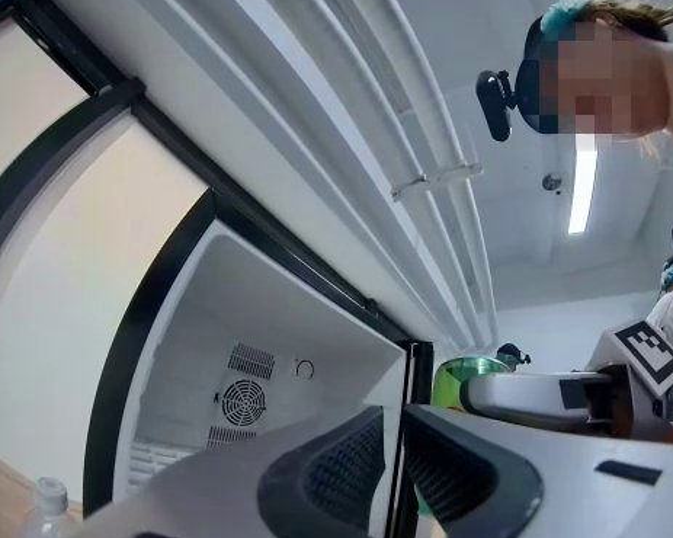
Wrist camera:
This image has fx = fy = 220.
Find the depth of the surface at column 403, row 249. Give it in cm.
About 137.1 centimeters.
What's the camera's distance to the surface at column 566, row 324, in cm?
About 177.1 centimeters.
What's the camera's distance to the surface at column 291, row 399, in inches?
About 16.2 inches.
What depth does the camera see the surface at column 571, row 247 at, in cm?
About 206.0 centimeters.
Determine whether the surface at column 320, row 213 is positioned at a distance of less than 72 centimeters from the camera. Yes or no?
No.
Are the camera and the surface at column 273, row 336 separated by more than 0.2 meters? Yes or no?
Yes.
